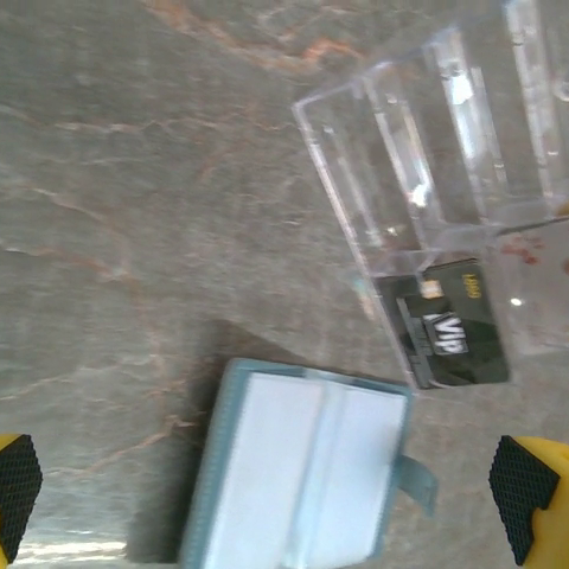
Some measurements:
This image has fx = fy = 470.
Q1. What's the grasp width for the black card @ (447, 328) in centimetres? Answer in a sentence.
A1. To grasp the black card @ (447, 328), the gripper must open about 5.2cm.

Q2. Say the depth of the black card @ (447, 328). (Unit: centimetres) Answer in a sentence.
A2. Looking through the camera, the black card @ (447, 328) is about 25.9cm away.

